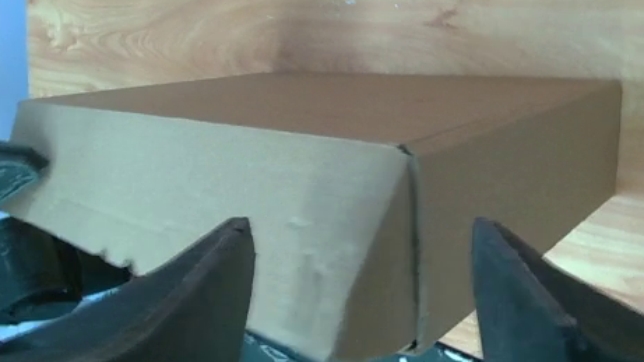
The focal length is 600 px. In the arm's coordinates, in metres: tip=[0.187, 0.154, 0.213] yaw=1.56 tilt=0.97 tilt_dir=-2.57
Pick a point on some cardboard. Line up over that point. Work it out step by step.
Cardboard: at (361, 161)
Going straight down, the gripper lands at: (368, 221)
Offset right in the picture ≈ -0.007 m
Offset up in the picture ≈ 0.015 m
Picture right, in the arm's axes = (cos(yaw), sin(yaw)) = (cos(1.56), sin(1.56)) = (0.011, 1.000)
Picture up, in the arm's axes = (-sin(yaw), cos(yaw)) = (-1.000, 0.011)
Move = offset right * picture right + offset up * picture up = -0.007 * (0.011, 1.000) + 0.015 * (-1.000, 0.011) = (-0.015, -0.007) m
New position = tip + move = (0.187, 0.154) + (-0.015, -0.007) = (0.172, 0.147) m
Distance to move = sqrt((-0.015)^2 + (-0.007)^2) = 0.017 m
Lined up to begin with (within 0.02 m)? 0.017 < 0.02, so yes
